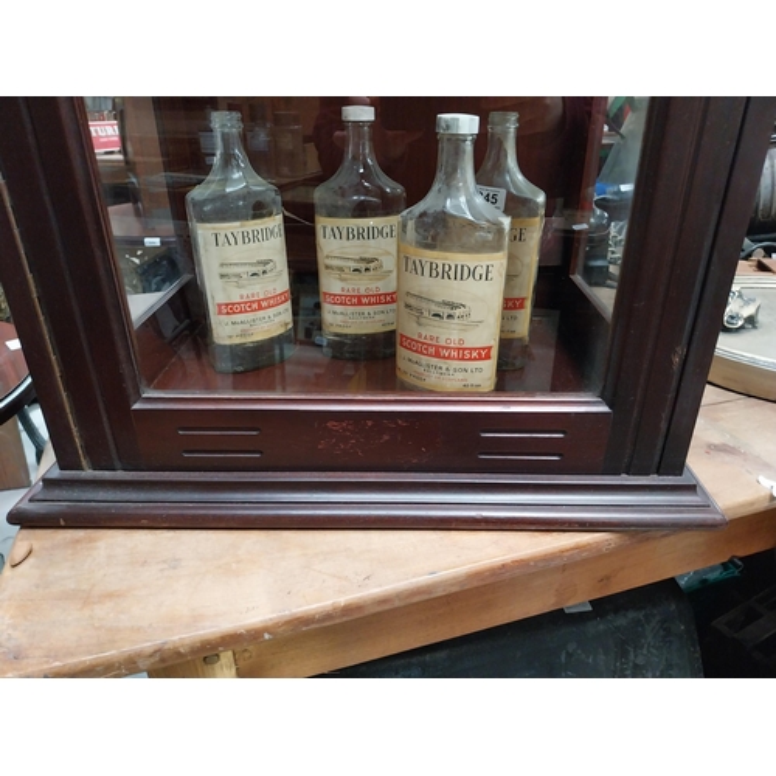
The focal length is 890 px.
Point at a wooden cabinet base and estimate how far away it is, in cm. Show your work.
Location: (368, 503)
Edge pixels: (20, 503), (722, 516)
Size in the image = √((722 − 20)² + (516 − 503)²) = 702 px
Real size ≈ 62.7 cm
Distance from the camera = focal length × real size / size in the image = 890 × 62.7 / 702 = 79.5 cm
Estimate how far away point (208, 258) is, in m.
0.852
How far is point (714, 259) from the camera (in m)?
0.711
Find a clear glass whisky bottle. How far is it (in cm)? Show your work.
Location: (452, 275)
Edge pixels: (446, 390), (458, 114)
Size in the image = √((458 − 446)² + (390 − 114)²) = 276 px
Real size ≈ 25.0 cm
Distance from the camera = focal length × real size / size in the image = 890 × 25.0 / 276 = 80.6 cm
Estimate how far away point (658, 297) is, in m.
0.723
